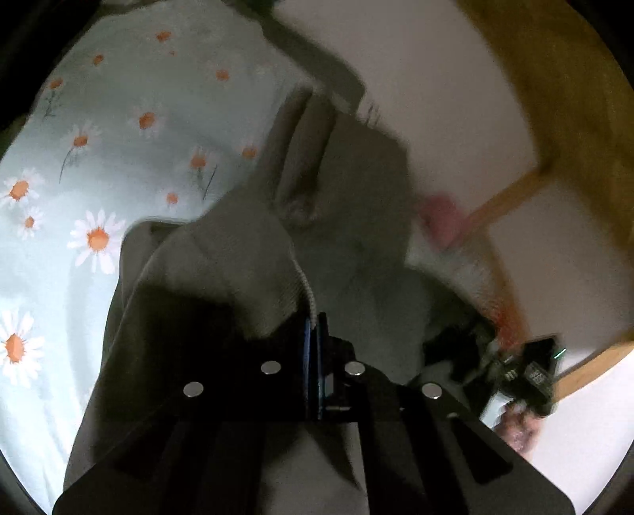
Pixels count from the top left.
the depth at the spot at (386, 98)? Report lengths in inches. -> about 34.5 in
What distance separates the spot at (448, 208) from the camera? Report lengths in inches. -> about 38.5 in
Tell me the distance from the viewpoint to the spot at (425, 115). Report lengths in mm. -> about 907 mm
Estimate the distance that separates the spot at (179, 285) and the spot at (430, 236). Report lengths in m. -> about 1.062 m
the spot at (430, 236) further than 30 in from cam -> yes
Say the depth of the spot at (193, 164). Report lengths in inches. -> about 11.1 in
